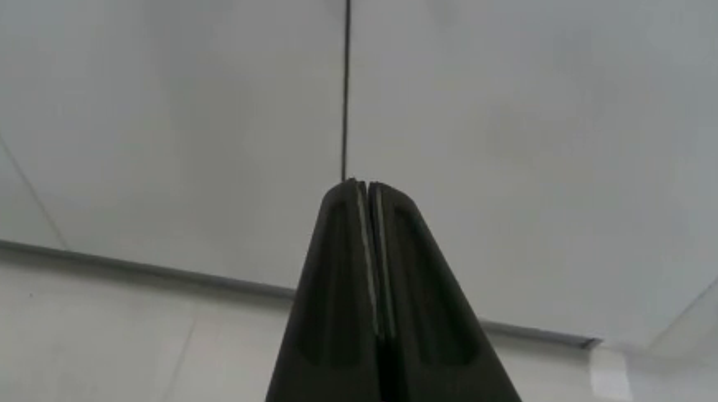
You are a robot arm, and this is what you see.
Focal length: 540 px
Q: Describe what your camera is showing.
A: My black gripper, its fingers together, points towards smooth whitish-grey panels split by a thin dark vertical gap, with a dark strip running along their lower edge.
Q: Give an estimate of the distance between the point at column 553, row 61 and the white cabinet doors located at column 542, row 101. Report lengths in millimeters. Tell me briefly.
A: Best guess: 38mm.
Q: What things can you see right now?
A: I can see pale flat panels with a dark seam between them, a pale surface along the bottom, and my dark gripper fingers.
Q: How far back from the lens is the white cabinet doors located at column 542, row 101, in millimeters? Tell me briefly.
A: I'd estimate 452mm.
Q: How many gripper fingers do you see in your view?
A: Two fingers.
